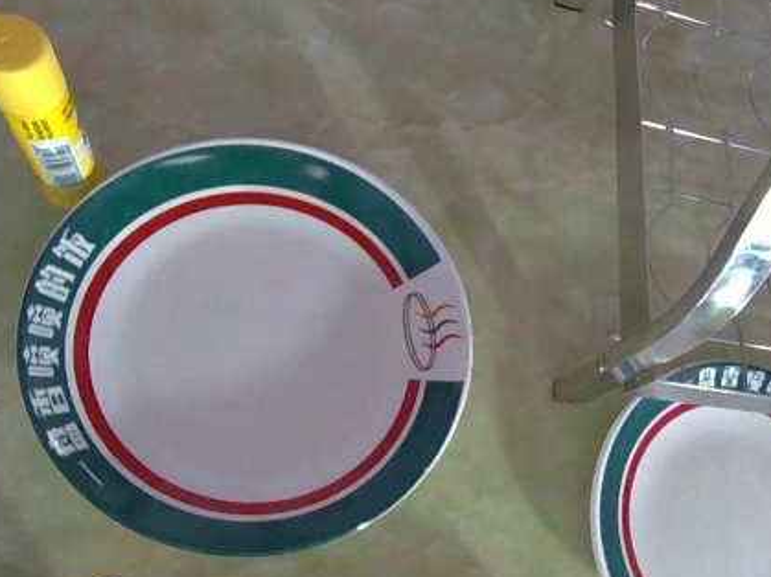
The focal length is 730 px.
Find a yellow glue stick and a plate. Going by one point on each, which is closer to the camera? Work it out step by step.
Yellow glue stick: at (10, 50), depth: about 25.3 cm
Plate: at (243, 335), depth: about 34.7 cm
Comparison: 25.3 < 34.7
Closer to the camera: yellow glue stick
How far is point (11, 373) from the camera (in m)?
0.32
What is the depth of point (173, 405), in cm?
32.8
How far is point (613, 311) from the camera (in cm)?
41.6
